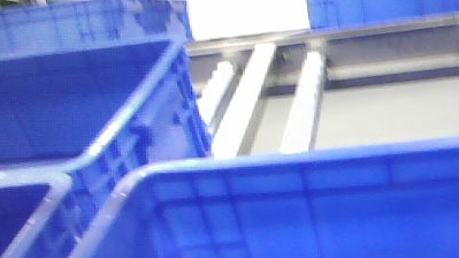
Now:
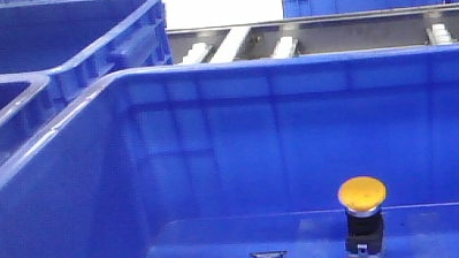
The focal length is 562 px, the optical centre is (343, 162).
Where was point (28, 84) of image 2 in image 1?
[48, 188]
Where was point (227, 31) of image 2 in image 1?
[251, 51]
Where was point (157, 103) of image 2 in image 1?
[184, 199]
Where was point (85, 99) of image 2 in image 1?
[109, 217]
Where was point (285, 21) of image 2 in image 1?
[312, 35]
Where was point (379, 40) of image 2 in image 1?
[411, 54]
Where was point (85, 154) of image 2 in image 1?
out of view
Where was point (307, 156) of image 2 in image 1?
[346, 246]
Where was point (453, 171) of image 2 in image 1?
out of view
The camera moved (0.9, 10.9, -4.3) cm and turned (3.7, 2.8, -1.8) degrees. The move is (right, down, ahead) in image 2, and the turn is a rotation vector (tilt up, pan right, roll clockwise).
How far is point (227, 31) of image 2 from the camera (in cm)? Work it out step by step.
In image 1: (251, 51)
Lens distortion: small
Corrected for the turn = (251, 51) rotated by (-3.7, -2.8, 1.8) degrees = (227, 84)
Disparity in y = 84 - 31 = 53 px
Pixels from centre = 84 - 162 = -78 px
Depth = (focal length * move down - pixels from centre * move ahead) / disparity = (562 * 10.9 - (-78) * (-4.3)) / 53 = (6125.8 - 335.4) / 53 = 5790.4 / 53 = 109.3 cm
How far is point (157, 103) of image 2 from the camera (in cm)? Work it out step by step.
In image 1: (184, 199)
Lens distortion: small
Corrected for the turn = (184, 199) rotated by (-3.7, -2.8, 1.8) degrees = (151, 231)
Disparity in y = 231 - 103 = 128 px
Pixels from centre = 231 - 162 = 69 px
Depth = (focal length * move down - pixels from centre * move ahead) / disparity = (562 * 10.9 - 69 * (-4.3)) / 128 = (6125.8 - (-296.7)) / 128 = 6422.5 / 128 = 50.2 cm
